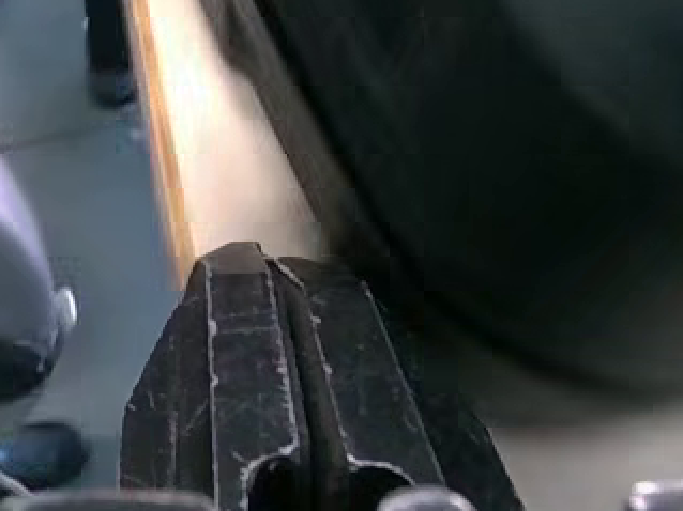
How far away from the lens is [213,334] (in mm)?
73

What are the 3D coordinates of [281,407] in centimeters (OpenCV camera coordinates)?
(-0.5, 1.2, 6.7)

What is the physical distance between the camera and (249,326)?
0.074m

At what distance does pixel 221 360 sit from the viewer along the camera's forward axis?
7.0cm

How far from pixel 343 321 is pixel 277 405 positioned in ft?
0.042

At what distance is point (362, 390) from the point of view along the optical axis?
6.9 centimetres

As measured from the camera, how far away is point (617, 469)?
113 mm

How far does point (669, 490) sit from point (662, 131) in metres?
0.043

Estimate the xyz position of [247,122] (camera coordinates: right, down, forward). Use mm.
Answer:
(-16, -22, 141)

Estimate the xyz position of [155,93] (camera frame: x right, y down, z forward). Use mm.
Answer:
(-32, -28, 144)

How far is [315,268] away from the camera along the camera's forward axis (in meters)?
0.087

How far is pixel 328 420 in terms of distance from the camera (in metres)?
0.067

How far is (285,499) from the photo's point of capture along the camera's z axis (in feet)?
0.213

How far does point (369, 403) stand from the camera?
0.223 feet
